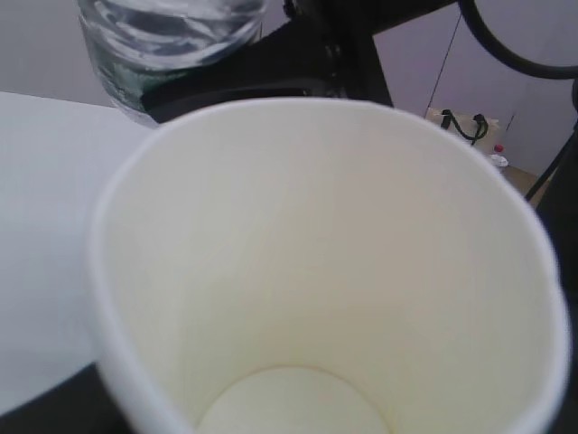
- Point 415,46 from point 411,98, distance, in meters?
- 0.222 meters
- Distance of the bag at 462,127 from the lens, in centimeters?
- 203.9 centimeters
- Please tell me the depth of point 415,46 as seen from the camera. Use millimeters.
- 1797 millimeters
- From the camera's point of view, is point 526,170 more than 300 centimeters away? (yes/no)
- No
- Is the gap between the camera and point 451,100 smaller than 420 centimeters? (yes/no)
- Yes
